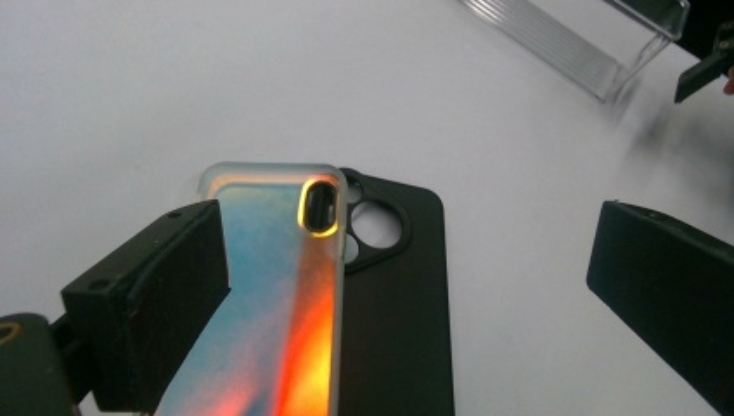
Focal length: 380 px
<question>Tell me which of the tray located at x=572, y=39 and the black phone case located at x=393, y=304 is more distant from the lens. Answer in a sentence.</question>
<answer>In this photo, of the tray located at x=572, y=39 and the black phone case located at x=393, y=304, the more distant one is the tray.</answer>
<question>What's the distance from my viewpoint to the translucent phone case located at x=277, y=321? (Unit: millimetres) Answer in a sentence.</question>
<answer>The translucent phone case located at x=277, y=321 has a depth from the camera of 172 mm.</answer>
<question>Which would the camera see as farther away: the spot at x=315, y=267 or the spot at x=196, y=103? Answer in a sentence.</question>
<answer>Of the spot at x=315, y=267 and the spot at x=196, y=103, the one sitting further away is the spot at x=196, y=103.</answer>
